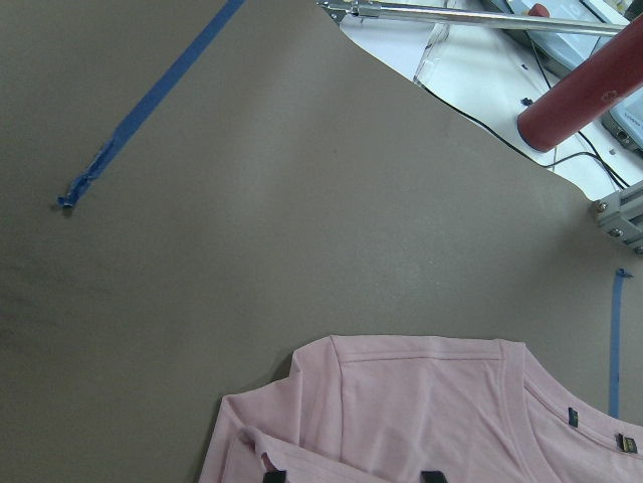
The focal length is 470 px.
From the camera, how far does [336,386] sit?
0.893 feet

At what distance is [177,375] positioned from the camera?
24.1 centimetres

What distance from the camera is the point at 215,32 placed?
0.344 m

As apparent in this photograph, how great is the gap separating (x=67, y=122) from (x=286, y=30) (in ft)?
0.613

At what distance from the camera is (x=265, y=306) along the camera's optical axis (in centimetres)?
27.5

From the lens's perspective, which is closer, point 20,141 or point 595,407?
point 20,141

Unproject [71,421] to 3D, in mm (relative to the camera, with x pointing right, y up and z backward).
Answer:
(-116, -82, -215)

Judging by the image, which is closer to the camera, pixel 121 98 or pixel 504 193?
pixel 121 98

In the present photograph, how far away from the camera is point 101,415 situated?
0.724 ft

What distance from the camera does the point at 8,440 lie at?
0.666ft

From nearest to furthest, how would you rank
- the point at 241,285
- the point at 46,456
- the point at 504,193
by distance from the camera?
the point at 46,456 → the point at 241,285 → the point at 504,193

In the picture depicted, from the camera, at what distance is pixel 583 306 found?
384 millimetres

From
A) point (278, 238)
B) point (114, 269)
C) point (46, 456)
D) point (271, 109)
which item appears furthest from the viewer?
point (271, 109)

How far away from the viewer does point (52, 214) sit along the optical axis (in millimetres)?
248

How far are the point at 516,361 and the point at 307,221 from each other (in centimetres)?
17.9

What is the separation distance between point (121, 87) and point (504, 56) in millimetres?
579

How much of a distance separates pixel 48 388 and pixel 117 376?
0.097 ft

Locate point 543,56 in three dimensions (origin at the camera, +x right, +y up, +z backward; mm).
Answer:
(337, 285, -710)

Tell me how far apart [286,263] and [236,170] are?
2.73 inches

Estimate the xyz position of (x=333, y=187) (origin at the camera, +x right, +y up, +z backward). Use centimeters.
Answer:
(0.8, 4.0, -33.0)

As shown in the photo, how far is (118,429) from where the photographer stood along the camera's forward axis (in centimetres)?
22.1

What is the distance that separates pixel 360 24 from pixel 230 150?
1.127 ft
